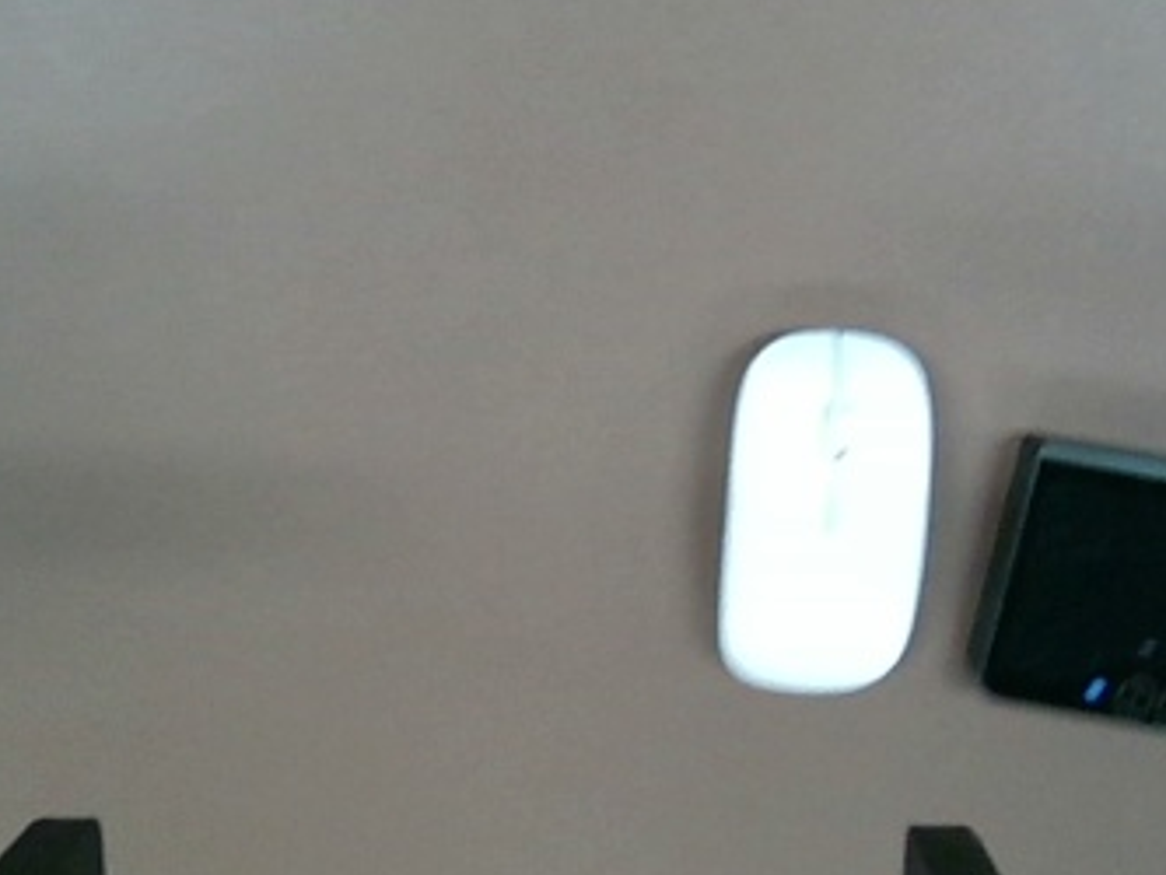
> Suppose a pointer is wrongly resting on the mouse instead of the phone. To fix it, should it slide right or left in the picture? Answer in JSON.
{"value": "right"}
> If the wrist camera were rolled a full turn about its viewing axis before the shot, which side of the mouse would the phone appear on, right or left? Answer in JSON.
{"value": "right"}
